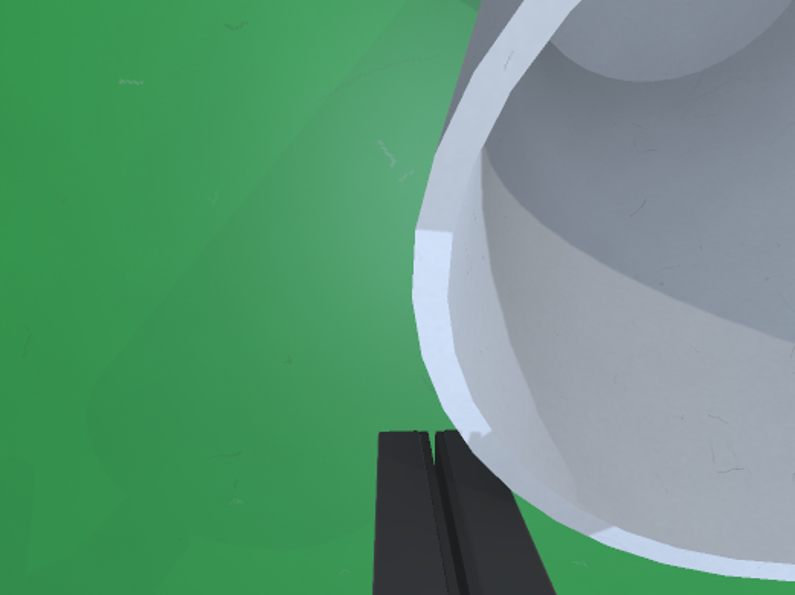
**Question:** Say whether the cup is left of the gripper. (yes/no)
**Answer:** No

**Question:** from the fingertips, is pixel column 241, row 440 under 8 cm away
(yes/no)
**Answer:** No

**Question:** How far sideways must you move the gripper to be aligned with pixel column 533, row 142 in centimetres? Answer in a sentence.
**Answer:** The arm's lateral step to align the jaws with pixel column 533, row 142 is 1.7 cm to the right.

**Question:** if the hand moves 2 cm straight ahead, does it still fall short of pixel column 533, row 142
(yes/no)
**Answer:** Yes

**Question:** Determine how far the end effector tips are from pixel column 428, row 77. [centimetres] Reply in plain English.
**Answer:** Straight-line range from the fingertips to pixel column 428, row 77: 9.3 cm.

